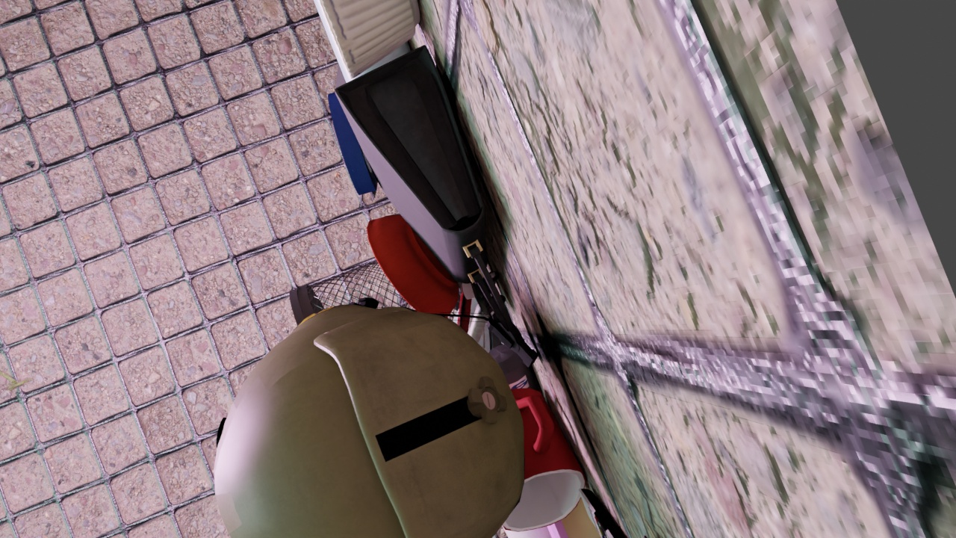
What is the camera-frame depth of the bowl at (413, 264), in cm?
66.4
